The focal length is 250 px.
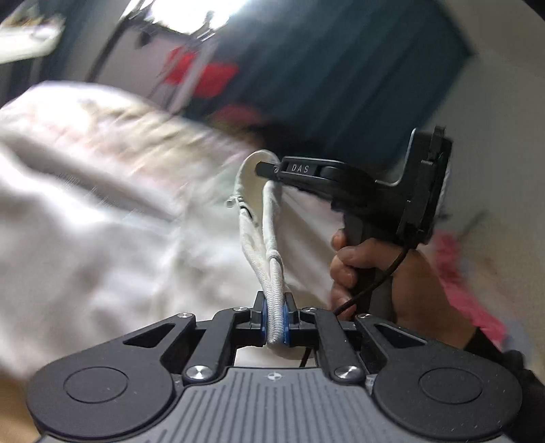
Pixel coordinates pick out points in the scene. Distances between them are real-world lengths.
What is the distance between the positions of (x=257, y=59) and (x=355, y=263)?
57.09 inches

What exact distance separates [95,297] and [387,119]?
1943 mm

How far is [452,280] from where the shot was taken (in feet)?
2.952

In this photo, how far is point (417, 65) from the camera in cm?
132.1

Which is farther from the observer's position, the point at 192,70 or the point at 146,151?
the point at 192,70

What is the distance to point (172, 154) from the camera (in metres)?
0.418

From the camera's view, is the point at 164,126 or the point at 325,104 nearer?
the point at 164,126

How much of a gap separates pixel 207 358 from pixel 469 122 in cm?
211.7

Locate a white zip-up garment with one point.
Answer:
(102, 239)

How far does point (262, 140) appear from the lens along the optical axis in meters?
1.290

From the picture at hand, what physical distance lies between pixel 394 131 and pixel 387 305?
188.7 cm

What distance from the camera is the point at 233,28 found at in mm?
1043

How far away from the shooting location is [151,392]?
0.047 meters

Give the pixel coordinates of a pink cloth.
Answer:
(466, 302)

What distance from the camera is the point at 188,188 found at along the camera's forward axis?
36.7 cm

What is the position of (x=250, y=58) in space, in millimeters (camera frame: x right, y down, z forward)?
(-141, -1021, 1181)

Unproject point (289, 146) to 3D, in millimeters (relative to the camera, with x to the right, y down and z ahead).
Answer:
(84, -525, 1408)

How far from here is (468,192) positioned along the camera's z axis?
1.333 m

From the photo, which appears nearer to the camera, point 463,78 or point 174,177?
point 174,177
